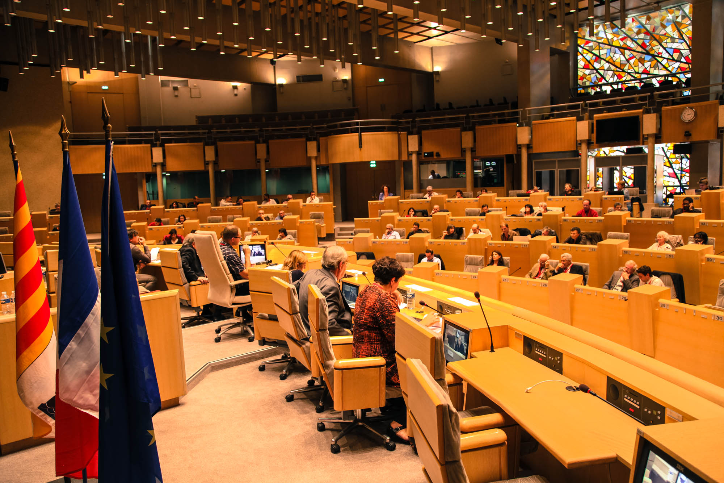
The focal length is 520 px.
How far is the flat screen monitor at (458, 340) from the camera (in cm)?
361.9
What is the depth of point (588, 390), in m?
2.77
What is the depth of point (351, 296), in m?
5.34
